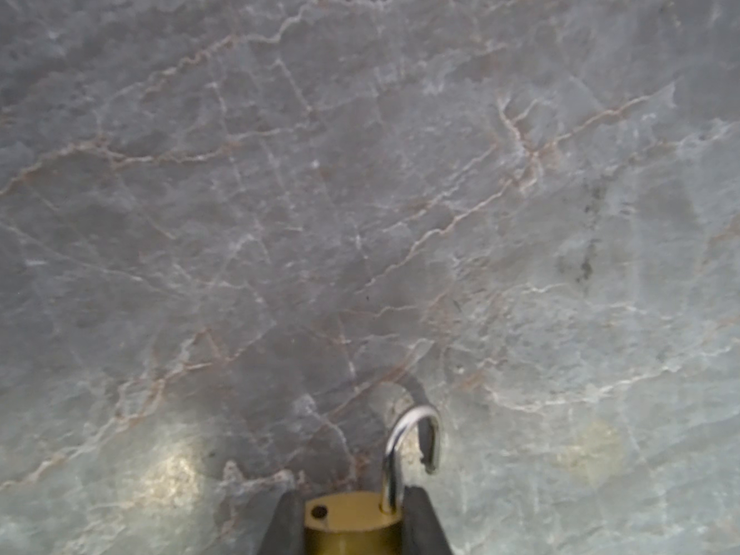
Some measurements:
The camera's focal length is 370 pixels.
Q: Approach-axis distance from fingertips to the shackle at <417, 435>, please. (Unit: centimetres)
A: 1.5 cm
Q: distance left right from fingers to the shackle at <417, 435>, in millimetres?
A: Right by 21 mm
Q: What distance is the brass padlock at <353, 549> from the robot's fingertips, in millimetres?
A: 8 mm
